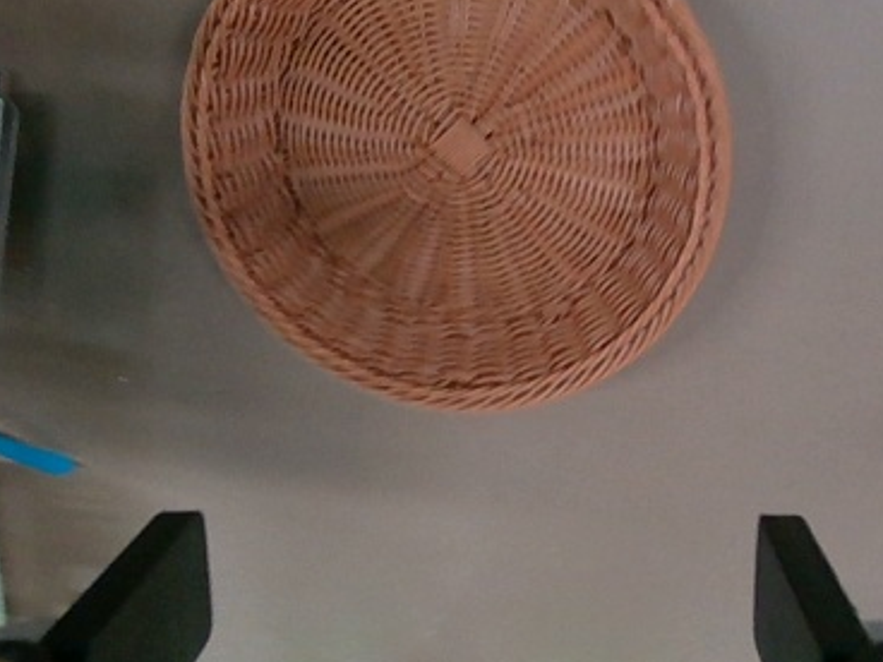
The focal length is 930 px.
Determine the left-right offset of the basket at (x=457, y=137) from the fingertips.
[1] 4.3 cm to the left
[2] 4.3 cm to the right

1

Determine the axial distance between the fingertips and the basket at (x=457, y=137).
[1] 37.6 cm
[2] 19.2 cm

1

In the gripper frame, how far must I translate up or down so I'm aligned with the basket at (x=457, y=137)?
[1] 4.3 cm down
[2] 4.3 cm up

2

